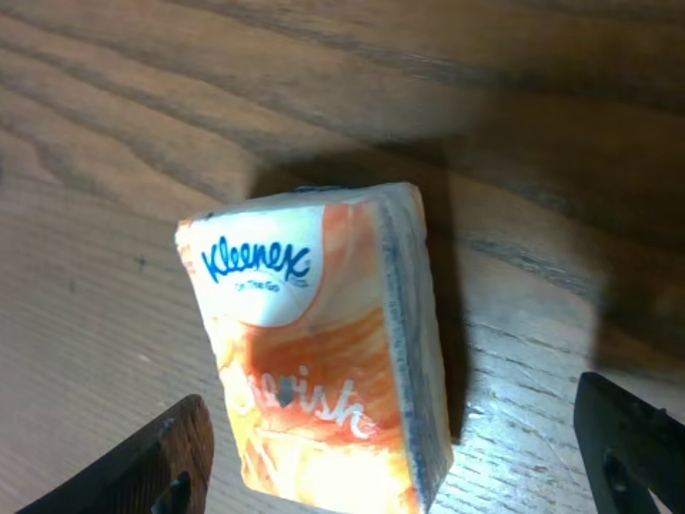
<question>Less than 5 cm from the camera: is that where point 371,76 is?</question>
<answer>No</answer>
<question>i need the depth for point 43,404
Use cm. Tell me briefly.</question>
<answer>About 20.0 cm from the camera.</answer>
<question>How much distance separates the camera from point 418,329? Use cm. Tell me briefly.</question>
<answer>9.8 cm, roughly.</answer>
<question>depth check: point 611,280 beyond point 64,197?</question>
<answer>No</answer>
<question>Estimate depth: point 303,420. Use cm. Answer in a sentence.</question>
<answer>The depth is 10.2 cm.</answer>
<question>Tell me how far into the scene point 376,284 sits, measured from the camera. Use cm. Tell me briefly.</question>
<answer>Roughly 8.9 cm from the viewpoint.</answer>
